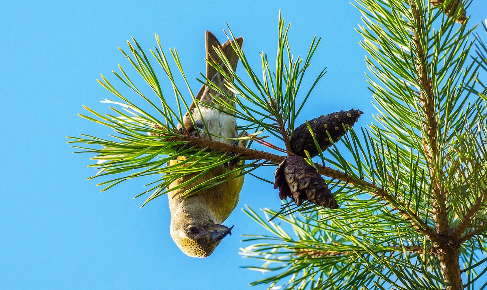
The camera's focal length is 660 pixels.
Input: How far does the camera sit from the pine cone seen at 321,129? A rough figure will do.
Output: Roughly 454 millimeters
Input: Depth estimate for point 410,71, please. A rough figure will do.
Output: Roughly 502 millimeters
Input: Need depth of point 378,221 from the camera. A rough figure will do.
Output: Roughly 498 millimeters
Input: Point 348,138 — depth? A rough figure will do.
Output: Roughly 465 millimeters
Input: Report the depth value at point 388,40. A rough figure will do.
Output: Roughly 516 millimeters
